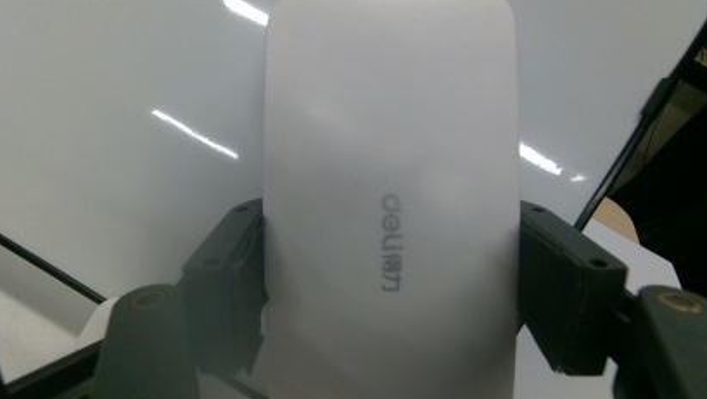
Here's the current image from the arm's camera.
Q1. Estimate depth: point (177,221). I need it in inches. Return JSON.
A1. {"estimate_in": 5}

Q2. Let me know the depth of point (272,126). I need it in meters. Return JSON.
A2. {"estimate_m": 0.09}

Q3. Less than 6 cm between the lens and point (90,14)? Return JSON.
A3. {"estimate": false}

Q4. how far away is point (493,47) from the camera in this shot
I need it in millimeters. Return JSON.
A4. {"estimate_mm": 88}

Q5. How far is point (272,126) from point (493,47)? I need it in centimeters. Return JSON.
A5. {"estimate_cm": 6}

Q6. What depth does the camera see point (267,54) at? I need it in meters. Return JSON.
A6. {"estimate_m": 0.09}

